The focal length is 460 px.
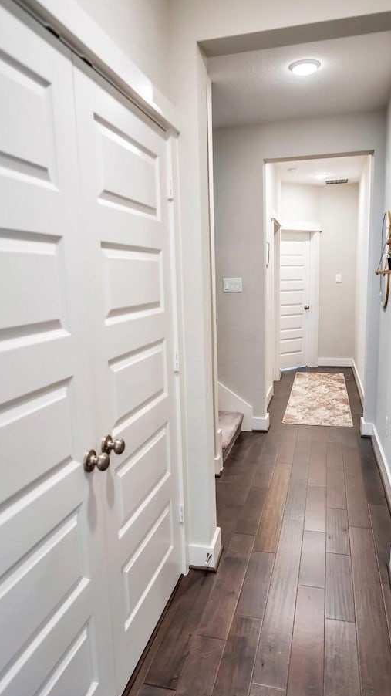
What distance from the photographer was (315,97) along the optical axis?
10.6 ft

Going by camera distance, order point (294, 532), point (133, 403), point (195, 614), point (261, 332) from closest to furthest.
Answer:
1. point (133, 403)
2. point (195, 614)
3. point (294, 532)
4. point (261, 332)

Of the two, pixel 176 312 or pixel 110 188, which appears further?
pixel 176 312

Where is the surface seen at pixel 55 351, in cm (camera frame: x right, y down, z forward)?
(-33, 1, 108)

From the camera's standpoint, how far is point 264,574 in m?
2.17

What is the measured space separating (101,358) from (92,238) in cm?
33

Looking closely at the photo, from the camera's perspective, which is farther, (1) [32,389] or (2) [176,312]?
(2) [176,312]

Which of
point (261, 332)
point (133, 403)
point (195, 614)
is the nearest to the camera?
point (133, 403)

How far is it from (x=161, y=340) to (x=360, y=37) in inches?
75.4

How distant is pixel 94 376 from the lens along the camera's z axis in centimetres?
127

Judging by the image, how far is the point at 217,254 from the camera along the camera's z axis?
4053 mm

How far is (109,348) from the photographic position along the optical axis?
1.36 metres

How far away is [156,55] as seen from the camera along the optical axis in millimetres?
1749

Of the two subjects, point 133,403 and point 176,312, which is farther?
point 176,312

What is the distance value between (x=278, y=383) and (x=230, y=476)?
290 cm

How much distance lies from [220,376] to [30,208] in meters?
3.34

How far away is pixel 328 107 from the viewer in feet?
11.2

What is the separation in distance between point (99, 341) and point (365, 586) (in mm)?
1691

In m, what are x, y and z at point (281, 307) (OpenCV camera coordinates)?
(1.23, -0.58, 6.63)

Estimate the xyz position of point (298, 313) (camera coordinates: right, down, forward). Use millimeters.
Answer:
(1543, -511, 6942)

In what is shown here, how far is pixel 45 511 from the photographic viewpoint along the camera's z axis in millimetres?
1036

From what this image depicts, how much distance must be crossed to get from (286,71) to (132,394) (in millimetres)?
2315

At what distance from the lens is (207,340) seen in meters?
2.10
